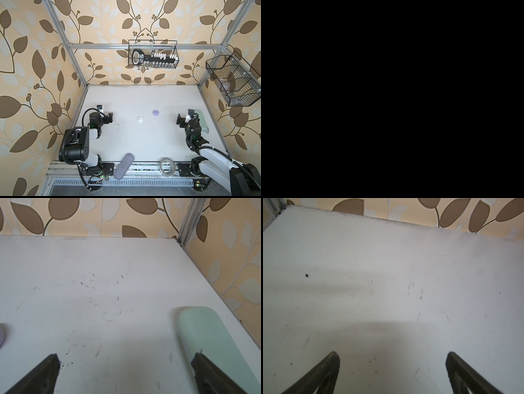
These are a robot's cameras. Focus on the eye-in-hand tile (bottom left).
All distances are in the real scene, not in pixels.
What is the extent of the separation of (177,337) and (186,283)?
150 millimetres

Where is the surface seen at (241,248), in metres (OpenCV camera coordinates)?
(0.280, -0.115, 0.357)

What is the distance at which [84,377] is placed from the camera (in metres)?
0.207

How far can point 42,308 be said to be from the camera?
266 millimetres

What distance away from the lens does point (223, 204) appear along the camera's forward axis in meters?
0.394

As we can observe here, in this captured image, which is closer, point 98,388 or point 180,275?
point 98,388

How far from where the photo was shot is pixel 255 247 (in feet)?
1.074

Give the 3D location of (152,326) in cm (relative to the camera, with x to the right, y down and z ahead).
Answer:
(4.0, 5.2, 27.3)

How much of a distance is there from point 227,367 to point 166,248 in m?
0.357

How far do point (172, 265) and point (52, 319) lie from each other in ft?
1.064

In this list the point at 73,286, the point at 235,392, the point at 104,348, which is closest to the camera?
the point at 235,392

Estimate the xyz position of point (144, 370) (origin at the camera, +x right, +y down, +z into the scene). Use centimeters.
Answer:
(2.0, 10.3, 22.4)

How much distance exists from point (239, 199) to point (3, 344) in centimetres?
57.7

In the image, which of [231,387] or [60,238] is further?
[60,238]

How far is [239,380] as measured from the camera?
0.610 feet

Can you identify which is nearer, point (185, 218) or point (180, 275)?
point (180, 275)

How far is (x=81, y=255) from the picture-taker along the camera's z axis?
389 millimetres

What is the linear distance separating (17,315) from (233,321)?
41.9 cm

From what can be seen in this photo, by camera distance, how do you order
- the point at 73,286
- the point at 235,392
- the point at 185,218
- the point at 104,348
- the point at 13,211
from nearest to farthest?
the point at 235,392 → the point at 104,348 → the point at 73,286 → the point at 13,211 → the point at 185,218

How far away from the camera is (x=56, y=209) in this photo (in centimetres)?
41.5

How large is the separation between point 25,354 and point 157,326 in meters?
0.217

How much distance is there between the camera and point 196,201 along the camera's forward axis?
1.477ft

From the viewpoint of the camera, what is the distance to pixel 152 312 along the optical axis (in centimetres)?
29.3
